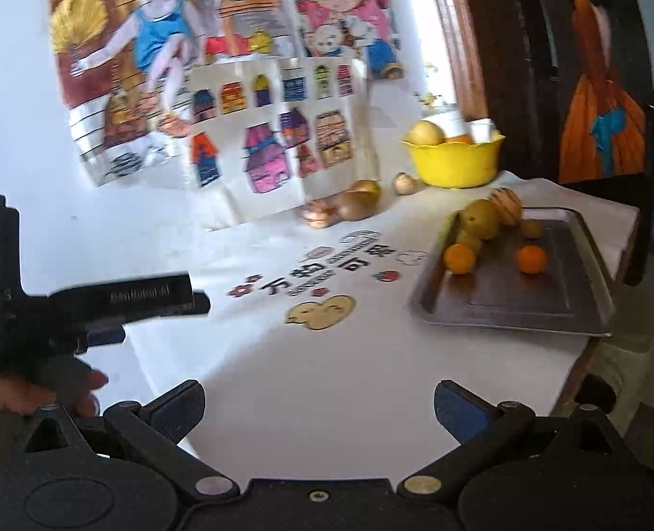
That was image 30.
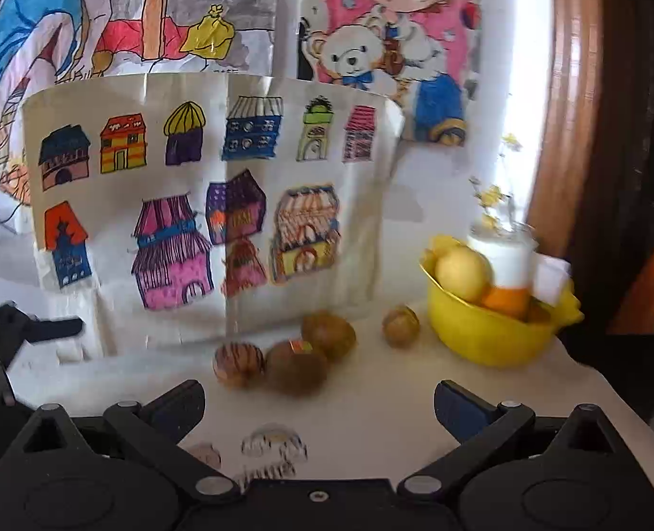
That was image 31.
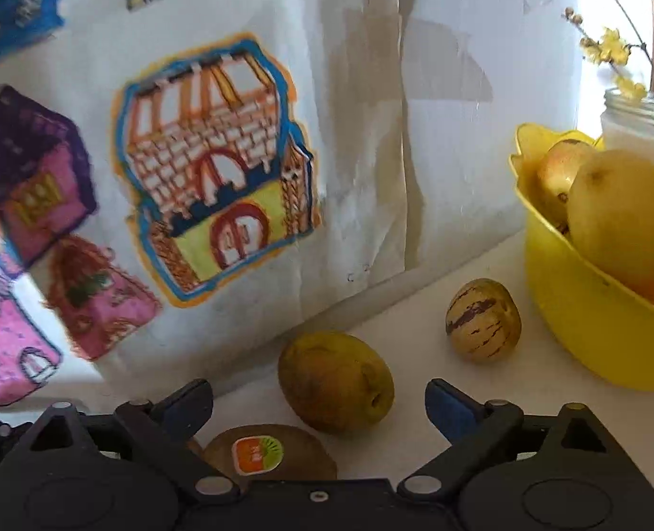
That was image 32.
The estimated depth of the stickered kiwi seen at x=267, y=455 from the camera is 13 centimeters.
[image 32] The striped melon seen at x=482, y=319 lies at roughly 18 centimeters from the camera.
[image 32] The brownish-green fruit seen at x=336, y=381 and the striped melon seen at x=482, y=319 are 9 centimeters apart.
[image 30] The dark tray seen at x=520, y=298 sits 32 centimeters from the camera.
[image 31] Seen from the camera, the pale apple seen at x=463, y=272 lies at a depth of 34 centimeters.
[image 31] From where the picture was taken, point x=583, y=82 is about 33 centimeters away.
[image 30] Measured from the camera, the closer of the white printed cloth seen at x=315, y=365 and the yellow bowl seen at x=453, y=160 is the white printed cloth.
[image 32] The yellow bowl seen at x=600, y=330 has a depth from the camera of 14 centimeters.
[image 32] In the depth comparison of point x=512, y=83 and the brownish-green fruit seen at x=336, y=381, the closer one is the brownish-green fruit seen at x=336, y=381.
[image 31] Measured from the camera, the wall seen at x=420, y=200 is 45 centimeters away.
